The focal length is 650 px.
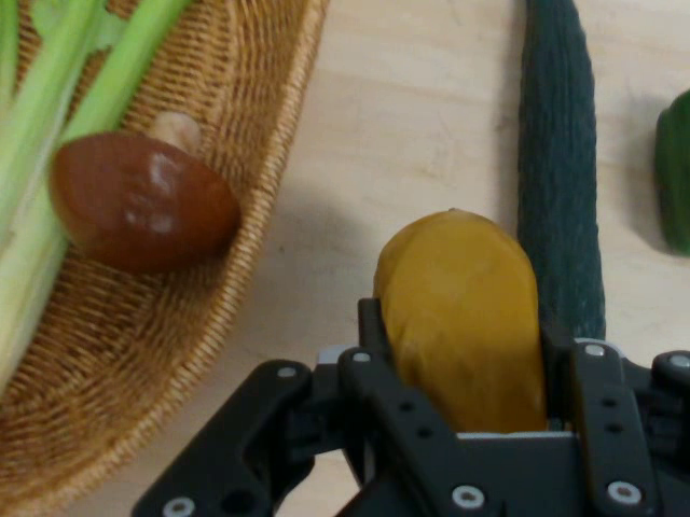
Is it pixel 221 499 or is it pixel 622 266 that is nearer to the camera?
pixel 221 499

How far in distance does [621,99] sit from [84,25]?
0.269 meters

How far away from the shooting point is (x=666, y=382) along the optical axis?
13.8cm

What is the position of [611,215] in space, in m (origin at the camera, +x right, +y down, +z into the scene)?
(0.131, -0.021, 0.325)

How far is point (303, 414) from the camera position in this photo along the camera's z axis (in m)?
0.137

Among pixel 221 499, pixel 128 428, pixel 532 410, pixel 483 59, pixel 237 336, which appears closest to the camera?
pixel 221 499

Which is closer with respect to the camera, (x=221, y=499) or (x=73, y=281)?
(x=221, y=499)

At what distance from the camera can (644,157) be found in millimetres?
333

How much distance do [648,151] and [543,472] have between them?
0.894 feet

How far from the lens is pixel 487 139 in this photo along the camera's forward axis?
330 millimetres

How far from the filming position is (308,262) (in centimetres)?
31.1

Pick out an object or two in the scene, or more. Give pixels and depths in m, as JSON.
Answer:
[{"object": "brown mushroom", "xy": [139, 198], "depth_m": 0.246}, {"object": "green pepper", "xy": [673, 172], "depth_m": 0.312}, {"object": "basket", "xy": [232, 291], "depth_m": 0.247}, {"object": "dark cucumber", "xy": [559, 150], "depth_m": 0.309}, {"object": "potato", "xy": [461, 316], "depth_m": 0.164}]

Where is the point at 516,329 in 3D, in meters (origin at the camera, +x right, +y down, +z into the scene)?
(0.042, 0.018, 0.162)

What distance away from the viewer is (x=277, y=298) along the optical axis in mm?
306

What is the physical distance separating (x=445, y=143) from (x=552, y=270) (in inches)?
3.30

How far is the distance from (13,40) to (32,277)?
12.5 cm

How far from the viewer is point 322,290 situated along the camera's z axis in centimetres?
30.8

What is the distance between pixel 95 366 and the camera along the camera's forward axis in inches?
11.63
